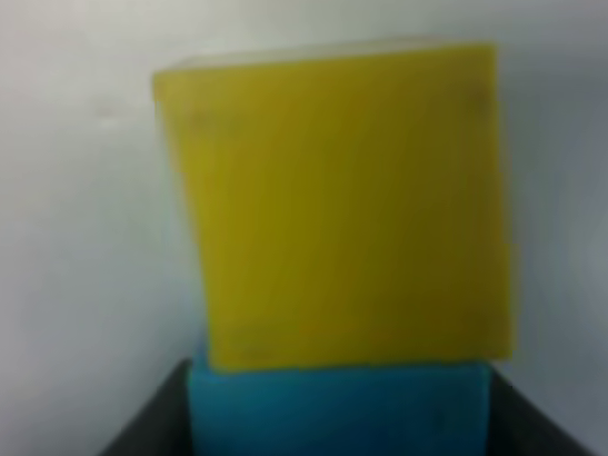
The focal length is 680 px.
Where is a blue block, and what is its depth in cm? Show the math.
Location: (357, 430)
Edge pixels: (192, 425), (486, 425)
Size in the image = 486 − 192 = 294 px
Actual size ≈ 4.4 cm
Depth = focal length × actual size ÷ size in the image = 680 × 4.4 ÷ 294 = 10.2 cm
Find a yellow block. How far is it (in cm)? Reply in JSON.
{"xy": [339, 167], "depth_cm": 9.4}
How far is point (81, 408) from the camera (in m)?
0.11
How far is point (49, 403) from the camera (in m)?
0.10
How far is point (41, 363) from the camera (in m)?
0.13
